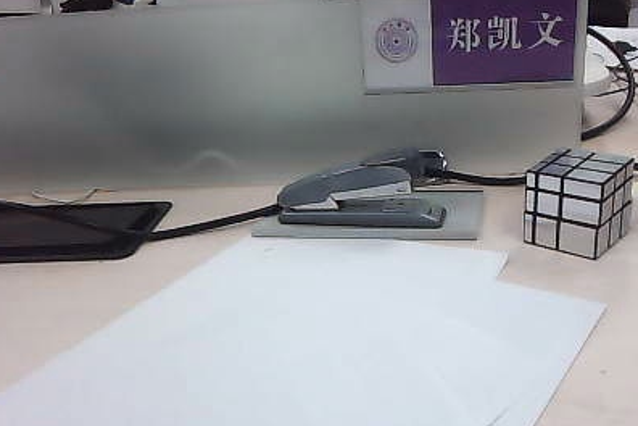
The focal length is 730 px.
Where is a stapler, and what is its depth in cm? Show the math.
Position in the image: (369, 192)
Opposite edges: (361, 160), (361, 226)
Apparent size = 226 - 160 = 66 px
Real size ~ 5.4 cm
Distance = focal length * real size / apparent size = 730 * 5.4 / 66 = 59.7 cm
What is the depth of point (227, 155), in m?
0.690
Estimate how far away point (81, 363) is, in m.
0.441
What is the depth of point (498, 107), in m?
0.641
